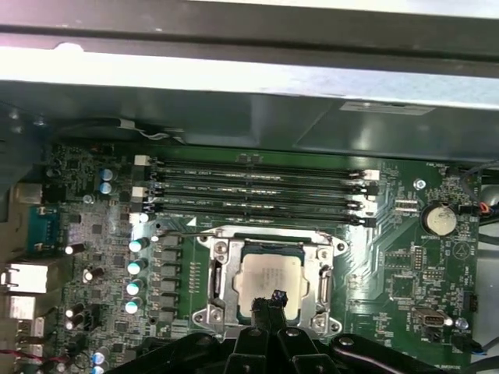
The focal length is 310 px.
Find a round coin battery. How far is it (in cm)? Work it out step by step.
Position in the image: (437, 219)
Edges: (421, 212), (457, 224)
Apparent size = √((457 - 421)² + (224 - 212)²) = 38 px
Real size ≈ 2.4 cm
Depth = focal length · real size / apparent size = 310 · 2.4 / 38 = 19.6 cm
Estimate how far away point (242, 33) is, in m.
0.06
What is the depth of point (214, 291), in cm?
21.0
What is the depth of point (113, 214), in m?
0.22
